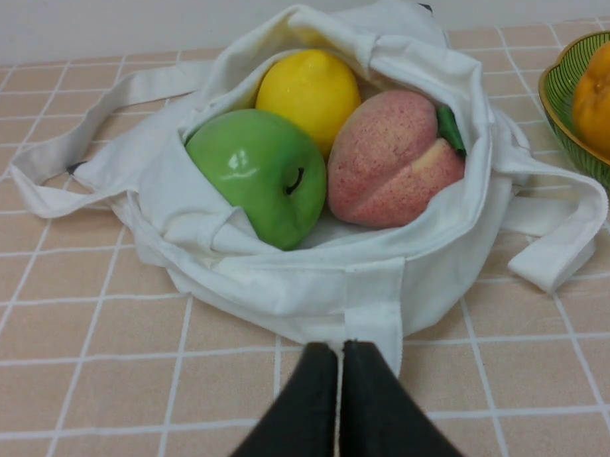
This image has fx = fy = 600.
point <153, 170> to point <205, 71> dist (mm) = 216
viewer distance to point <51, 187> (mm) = 374
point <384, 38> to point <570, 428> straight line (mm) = 210
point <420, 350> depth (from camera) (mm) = 286
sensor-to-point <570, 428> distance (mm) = 251
